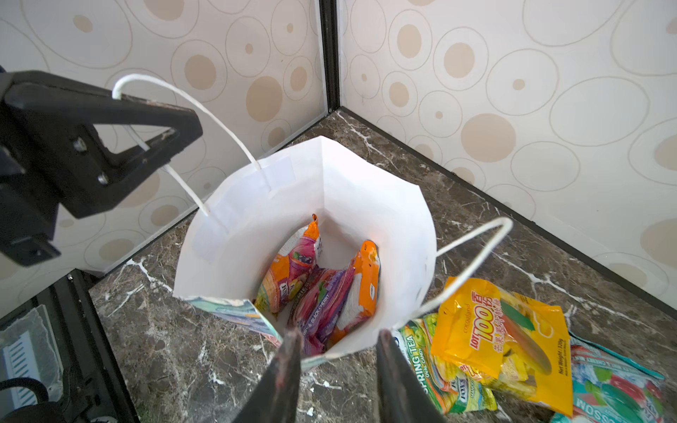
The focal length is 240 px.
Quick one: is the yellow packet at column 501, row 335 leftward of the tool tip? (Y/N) N
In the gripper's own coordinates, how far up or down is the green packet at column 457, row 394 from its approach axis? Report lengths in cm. Down by 28.2 cm
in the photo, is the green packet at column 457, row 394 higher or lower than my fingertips Lower
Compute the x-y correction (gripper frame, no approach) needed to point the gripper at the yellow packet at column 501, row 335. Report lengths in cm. Right by 23.0 cm, then down by 20.7 cm
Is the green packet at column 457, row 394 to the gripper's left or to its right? Right
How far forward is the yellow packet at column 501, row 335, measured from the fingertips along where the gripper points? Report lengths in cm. About 15.6 cm
